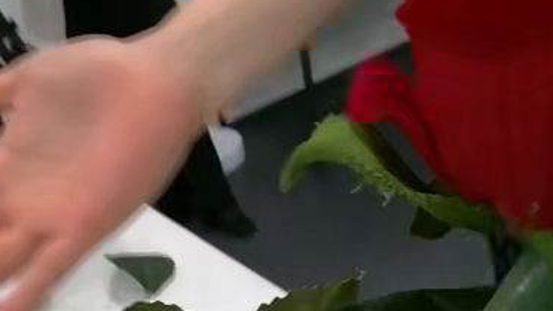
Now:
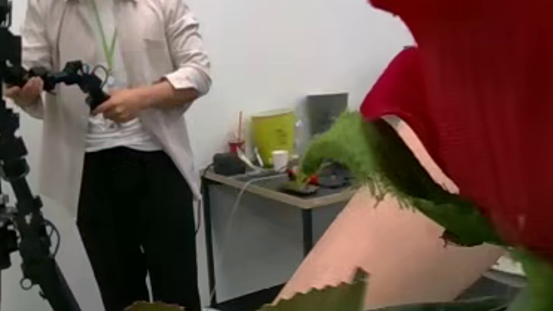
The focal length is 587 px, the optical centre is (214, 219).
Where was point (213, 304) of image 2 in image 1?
[221, 124]
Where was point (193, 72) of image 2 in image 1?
out of view
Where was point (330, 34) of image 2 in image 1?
out of view
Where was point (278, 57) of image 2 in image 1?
out of view
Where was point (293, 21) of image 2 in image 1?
out of view
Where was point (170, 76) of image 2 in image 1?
out of view
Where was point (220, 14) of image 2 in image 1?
out of view
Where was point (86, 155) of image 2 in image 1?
out of view
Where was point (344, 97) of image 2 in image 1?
out of view
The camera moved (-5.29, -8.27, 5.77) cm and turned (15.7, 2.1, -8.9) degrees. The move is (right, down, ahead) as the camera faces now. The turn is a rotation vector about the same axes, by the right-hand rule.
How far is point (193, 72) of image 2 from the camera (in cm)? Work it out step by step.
Match in image 1: out of view, so can't triangulate
Depth ≈ 168.4 cm
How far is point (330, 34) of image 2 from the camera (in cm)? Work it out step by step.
Match in image 1: out of view, so can't triangulate
Depth ≈ 272.7 cm
